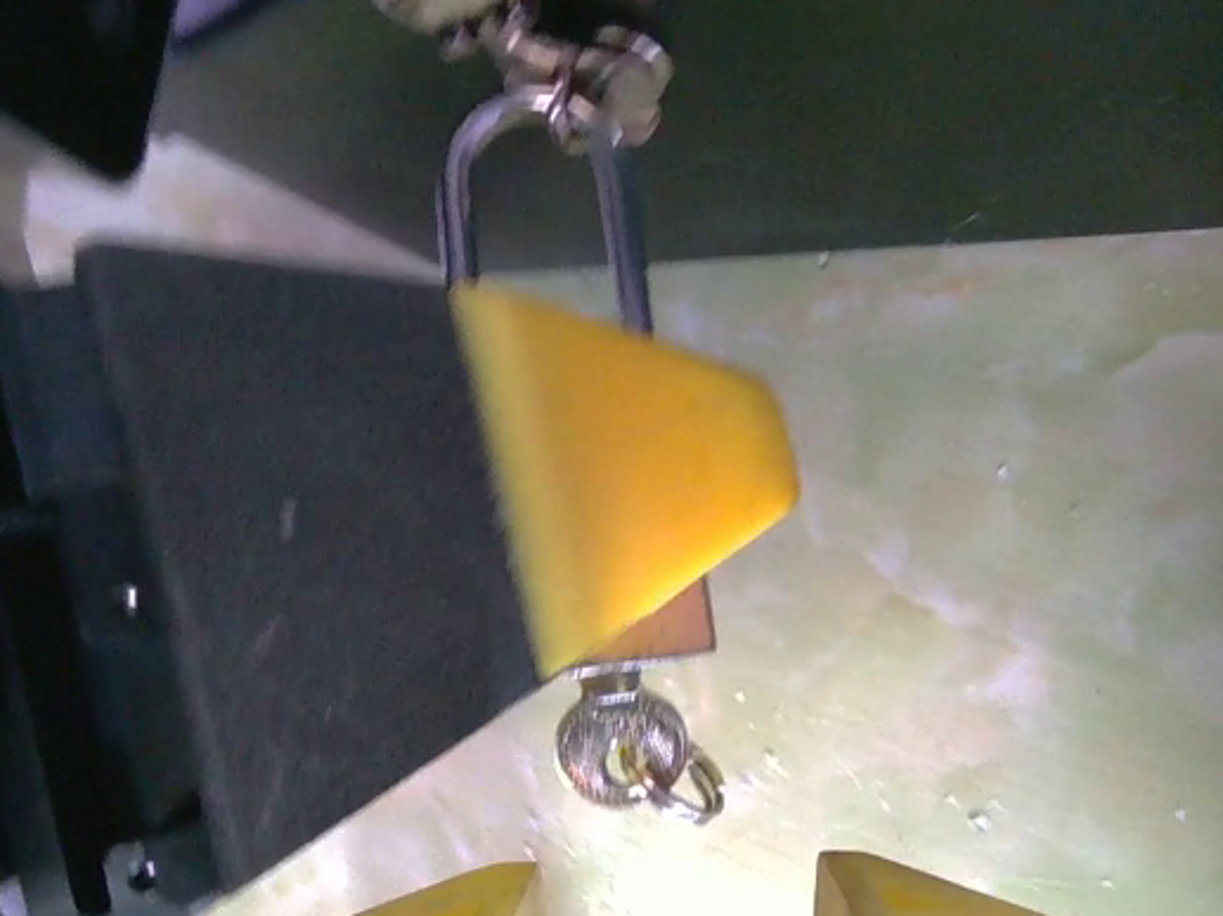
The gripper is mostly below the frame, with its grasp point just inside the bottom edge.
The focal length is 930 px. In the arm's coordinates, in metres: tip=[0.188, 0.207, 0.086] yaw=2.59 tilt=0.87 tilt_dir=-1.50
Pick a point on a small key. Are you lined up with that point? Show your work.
Small key: at (620, 742)
Where the gripper would land if it went straight down: (931, 843)
Offset right in the image ≈ -0.014 m
Offset up in the image ≈ 0.016 m
Image right, in the arm's axes = (cos(yaw), sin(yaw)) = (cos(2.59), sin(2.59)) = (-0.852, 0.524)
Image up, in the arm's axes = (-sin(yaw), cos(yaw)) = (-0.524, -0.852)
Move = offset right * image right + offset up * image up = -0.014 * (-0.852, 0.524) + 0.016 * (-0.524, -0.852) = (0.004, -0.021) m
Target = tip + move = (0.188, 0.207) + (0.004, -0.021) = (0.192, 0.186) m
Distance to move = sqrt(0.004^2 + (-0.021)^2) = 0.021 m
Lined up (within 0.02 m)? 0.021 >= 0.02, so no
